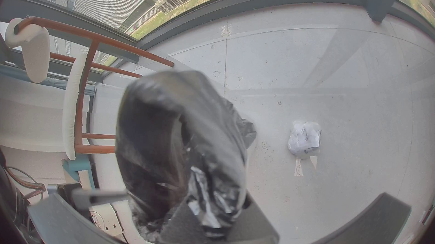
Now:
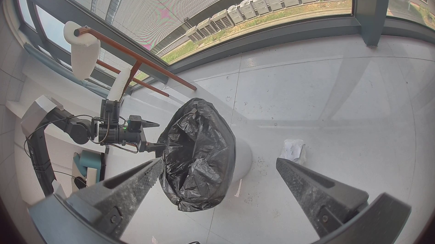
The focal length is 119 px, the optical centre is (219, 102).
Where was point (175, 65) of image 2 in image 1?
[145, 39]
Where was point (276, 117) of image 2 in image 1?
[279, 94]
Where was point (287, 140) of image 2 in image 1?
[296, 122]
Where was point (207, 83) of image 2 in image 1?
[187, 56]
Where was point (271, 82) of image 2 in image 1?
[270, 50]
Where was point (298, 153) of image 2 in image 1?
[317, 141]
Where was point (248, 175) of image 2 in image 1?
[252, 162]
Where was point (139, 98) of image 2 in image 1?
[113, 84]
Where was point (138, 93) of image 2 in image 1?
[110, 79]
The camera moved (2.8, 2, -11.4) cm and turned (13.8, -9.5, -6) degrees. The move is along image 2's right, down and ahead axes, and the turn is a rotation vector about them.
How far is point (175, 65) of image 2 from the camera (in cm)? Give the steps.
Match in image 1: (145, 39)
Lens distortion: too large to triangulate
Depth ≈ 98.0 cm
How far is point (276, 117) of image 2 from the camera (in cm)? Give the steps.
Match in image 1: (279, 94)
Lens distortion: small
Corrected for the turn = (279, 94) rotated by (-13.8, 9.5, 6) degrees = (307, 132)
Disparity in x = 307 − 276 = 31 px
Pixels from centre = 307 − 219 = 88 px
Depth = (focal length × move right − pixels from centre × move ahead) / disparity = (119 × 2.8 − 88 × (-11.4)) / 31 = (333.2 − (-1003.2)) / 31 = 1336.4 / 31 = 43.1 cm
